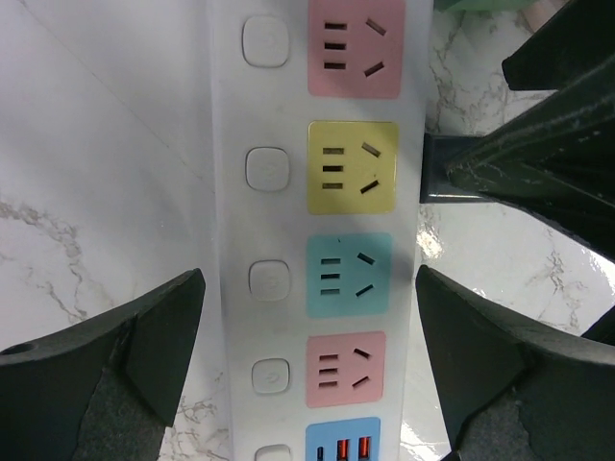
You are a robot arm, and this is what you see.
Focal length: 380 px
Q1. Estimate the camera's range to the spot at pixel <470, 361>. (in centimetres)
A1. 10 centimetres

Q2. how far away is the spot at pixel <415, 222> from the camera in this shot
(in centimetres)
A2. 15 centimetres

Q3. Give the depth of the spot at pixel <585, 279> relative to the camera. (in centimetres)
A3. 21 centimetres

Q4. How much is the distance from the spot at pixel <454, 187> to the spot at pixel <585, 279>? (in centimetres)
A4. 12 centimetres

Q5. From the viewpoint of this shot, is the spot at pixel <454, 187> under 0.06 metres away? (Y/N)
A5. N

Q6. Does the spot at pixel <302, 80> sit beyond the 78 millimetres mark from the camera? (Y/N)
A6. Y

